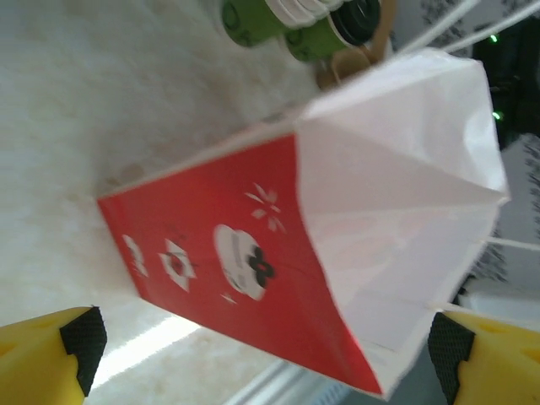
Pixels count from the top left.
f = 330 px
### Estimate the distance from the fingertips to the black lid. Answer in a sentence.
I'd put it at 15.8 in.

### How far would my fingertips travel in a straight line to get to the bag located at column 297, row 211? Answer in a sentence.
That's about 1.6 in.

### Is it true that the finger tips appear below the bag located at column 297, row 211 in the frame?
Yes.

